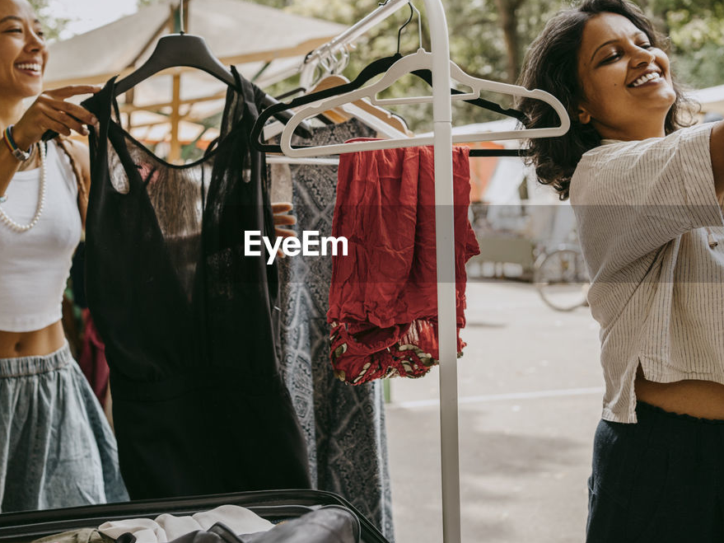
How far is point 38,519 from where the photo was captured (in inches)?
57.7

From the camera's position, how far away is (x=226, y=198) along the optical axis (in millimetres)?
1793

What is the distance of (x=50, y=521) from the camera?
4.84 ft

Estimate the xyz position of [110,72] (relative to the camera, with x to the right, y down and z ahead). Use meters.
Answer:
(-1.63, -1.29, 5.09)

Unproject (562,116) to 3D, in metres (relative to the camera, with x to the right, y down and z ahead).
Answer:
(0.41, -0.31, 1.57)

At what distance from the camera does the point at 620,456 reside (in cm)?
160

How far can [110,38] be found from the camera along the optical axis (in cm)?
531

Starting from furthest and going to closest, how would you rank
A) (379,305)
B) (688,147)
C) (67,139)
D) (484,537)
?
(484,537) > (67,139) > (379,305) > (688,147)

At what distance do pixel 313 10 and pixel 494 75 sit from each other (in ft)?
15.0

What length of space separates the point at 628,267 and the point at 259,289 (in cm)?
78

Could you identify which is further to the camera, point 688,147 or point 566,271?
point 566,271

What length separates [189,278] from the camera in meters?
1.76

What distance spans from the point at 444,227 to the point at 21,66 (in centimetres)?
134

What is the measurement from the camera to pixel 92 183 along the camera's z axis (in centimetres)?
170

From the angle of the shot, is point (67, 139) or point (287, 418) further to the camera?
point (67, 139)

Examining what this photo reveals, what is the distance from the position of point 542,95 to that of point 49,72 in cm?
466

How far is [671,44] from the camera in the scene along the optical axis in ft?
6.14

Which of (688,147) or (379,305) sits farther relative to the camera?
(379,305)

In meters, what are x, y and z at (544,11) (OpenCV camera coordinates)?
(3.58, -5.11, 15.24)

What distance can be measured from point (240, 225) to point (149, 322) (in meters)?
0.29

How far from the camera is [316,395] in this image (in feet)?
7.66

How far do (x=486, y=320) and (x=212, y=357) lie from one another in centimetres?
839

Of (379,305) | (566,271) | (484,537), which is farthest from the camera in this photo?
(566,271)
